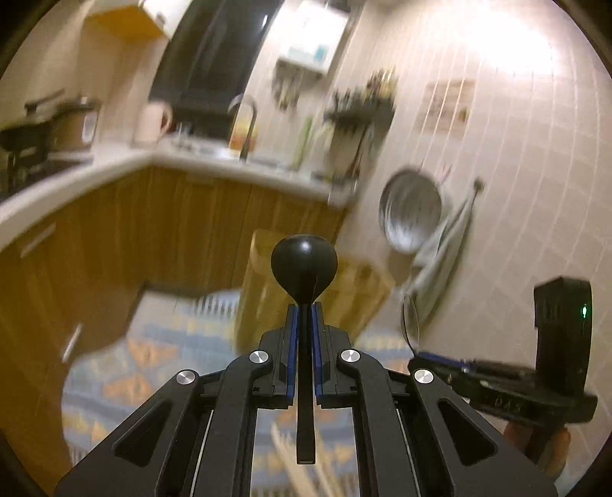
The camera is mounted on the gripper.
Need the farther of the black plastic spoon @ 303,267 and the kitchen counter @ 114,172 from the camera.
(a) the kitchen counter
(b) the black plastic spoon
(a) the kitchen counter
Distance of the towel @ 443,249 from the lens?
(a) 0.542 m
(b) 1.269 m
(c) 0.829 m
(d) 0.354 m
(a) 0.542 m
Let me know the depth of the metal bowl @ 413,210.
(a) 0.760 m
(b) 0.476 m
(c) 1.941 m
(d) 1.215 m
(a) 0.760 m
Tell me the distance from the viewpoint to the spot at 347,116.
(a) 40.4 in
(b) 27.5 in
(a) 40.4 in
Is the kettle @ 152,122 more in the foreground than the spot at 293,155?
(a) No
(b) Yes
(b) Yes
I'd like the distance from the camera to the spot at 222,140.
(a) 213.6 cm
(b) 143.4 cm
(b) 143.4 cm
